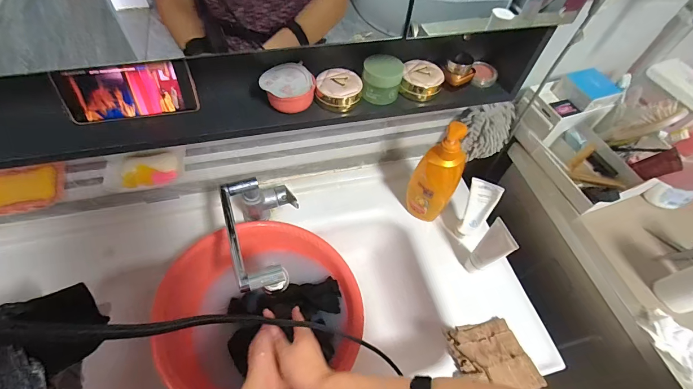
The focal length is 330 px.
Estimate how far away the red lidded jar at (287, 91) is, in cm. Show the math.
Opposite edges: (258, 84), (315, 84)
Actual span parallel to the image plane ≈ 8.6 cm
Apparent span = 315 - 258 = 57 px
Depth = focal length * actual span / apparent span = 330 * 8.6 / 57 = 49.8 cm
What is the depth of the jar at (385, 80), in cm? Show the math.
Opposite edges: (382, 54), (382, 105)
Actual span parallel to the image plane ≈ 8.0 cm
Apparent span = 105 - 54 = 51 px
Depth = focal length * actual span / apparent span = 330 * 8.0 / 51 = 51.8 cm
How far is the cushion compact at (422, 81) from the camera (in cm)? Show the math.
Opposite edges: (401, 81), (444, 81)
Actual span parallel to the image plane ≈ 7.1 cm
Apparent span = 444 - 401 = 43 px
Depth = focal length * actual span / apparent span = 330 * 7.1 / 43 = 54.5 cm
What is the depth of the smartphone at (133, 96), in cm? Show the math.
Opposite edges: (61, 98), (194, 84)
Actual span parallel to the image plane ≈ 18.6 cm
Apparent span = sqrt((194 - 61)^2 + (98 - 84)^2) = 134 px
Depth = focal length * actual span / apparent span = 330 * 18.6 / 134 = 45.8 cm
